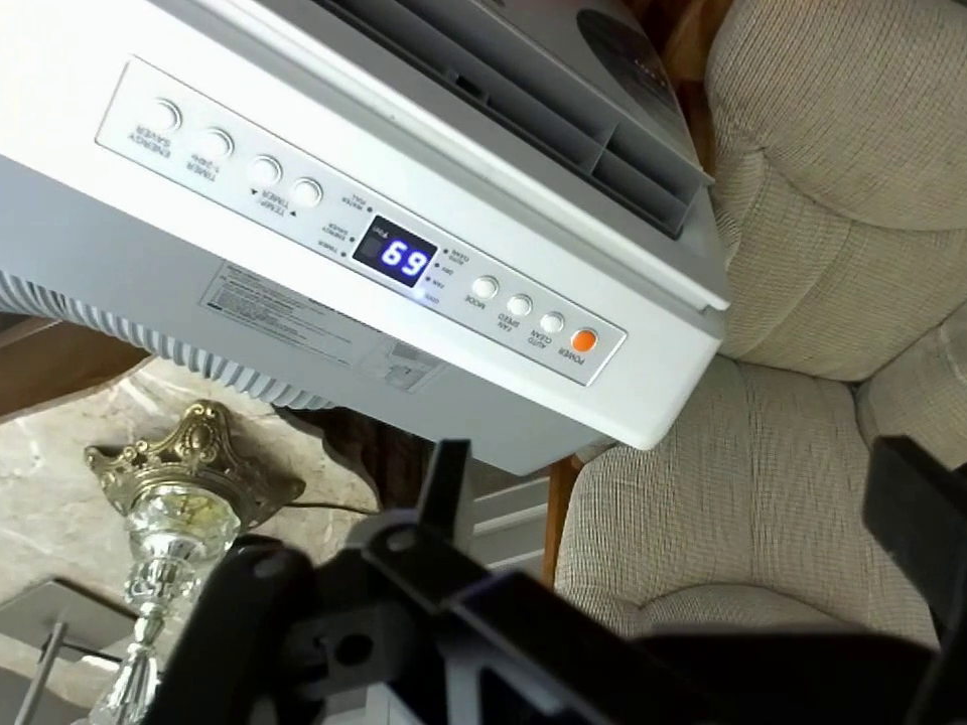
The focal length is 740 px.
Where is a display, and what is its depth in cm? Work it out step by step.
Location: (393, 250)
Opposite edges: (365, 236), (424, 268)
Apparent size = sqrt((424 - 365)^2 + (268 - 236)^2) = 67 px
True size: about 3.8 cm
Depth = focal length * true size / apparent size = 740 * 3.8 / 67 = 42.0 cm
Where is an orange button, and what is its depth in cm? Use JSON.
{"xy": [585, 338], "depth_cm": 48.5}
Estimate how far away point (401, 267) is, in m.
0.433
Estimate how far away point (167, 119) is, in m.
0.367
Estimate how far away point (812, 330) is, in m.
1.022
